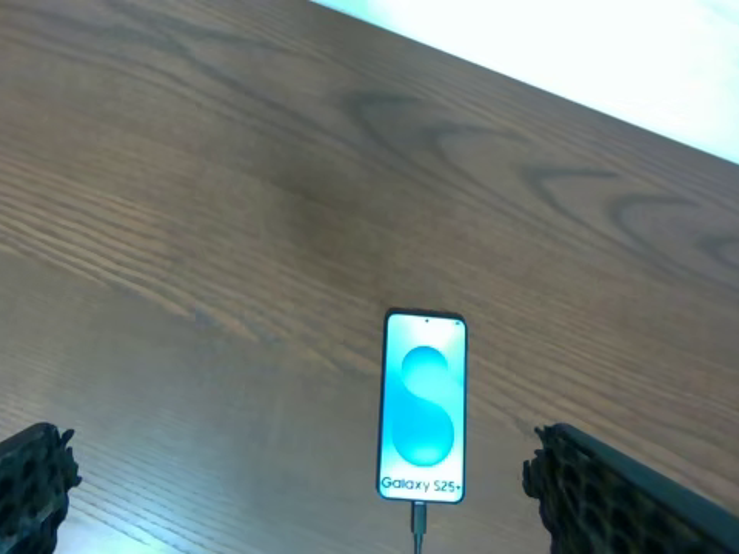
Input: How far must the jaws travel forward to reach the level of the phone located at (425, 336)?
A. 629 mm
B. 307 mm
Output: B.
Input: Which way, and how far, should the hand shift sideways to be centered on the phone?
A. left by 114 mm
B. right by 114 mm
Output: B.
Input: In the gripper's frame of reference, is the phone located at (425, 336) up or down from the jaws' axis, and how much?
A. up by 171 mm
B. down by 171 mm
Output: B.
